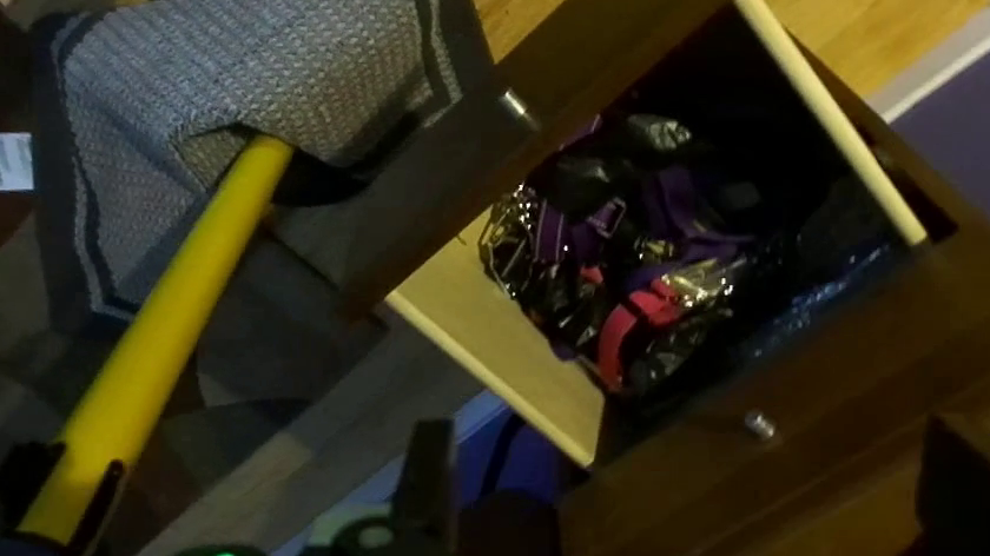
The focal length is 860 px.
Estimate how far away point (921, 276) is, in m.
0.545
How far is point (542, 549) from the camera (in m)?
1.040
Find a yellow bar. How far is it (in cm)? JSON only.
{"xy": [118, 411], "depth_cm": 72.8}
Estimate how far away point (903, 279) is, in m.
0.552
